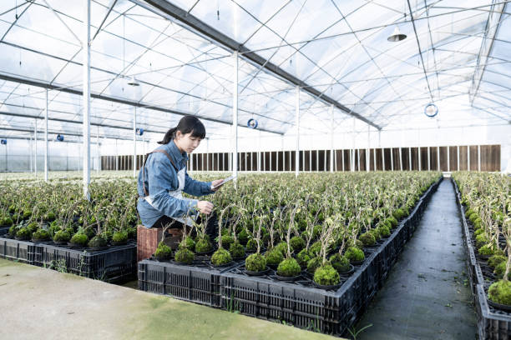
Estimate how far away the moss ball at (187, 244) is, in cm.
351.4
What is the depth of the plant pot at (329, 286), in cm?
262.3
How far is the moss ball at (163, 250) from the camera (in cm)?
327.1
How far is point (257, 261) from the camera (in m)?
2.982
